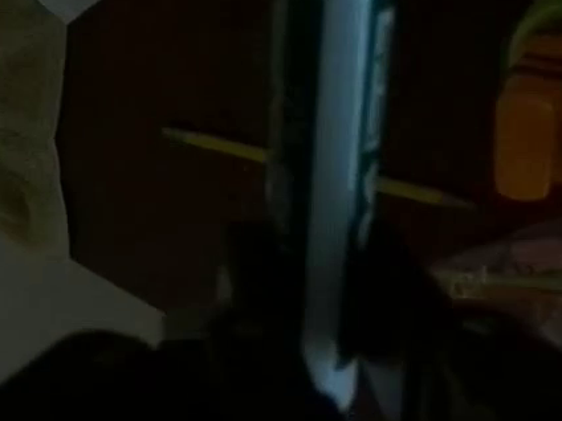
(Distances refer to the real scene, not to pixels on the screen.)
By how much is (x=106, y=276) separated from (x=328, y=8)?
60.7cm

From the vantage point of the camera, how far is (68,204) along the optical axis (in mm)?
665

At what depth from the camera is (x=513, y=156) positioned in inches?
13.47

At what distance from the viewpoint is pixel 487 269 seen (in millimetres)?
479

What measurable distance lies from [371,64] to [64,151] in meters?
0.499

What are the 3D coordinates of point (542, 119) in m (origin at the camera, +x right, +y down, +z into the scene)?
(0.083, -0.030, 0.328)

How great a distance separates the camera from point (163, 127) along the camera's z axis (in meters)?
0.537

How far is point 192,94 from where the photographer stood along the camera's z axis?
50.5 cm

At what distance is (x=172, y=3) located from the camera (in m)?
0.459

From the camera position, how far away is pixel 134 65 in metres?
0.511

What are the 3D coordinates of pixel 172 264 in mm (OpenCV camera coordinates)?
(-73, 36, 650)

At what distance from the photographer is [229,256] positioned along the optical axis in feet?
0.524

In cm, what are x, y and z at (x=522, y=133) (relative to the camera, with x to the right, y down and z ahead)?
(7.8, -2.6, 33.5)

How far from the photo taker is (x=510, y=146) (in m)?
0.340
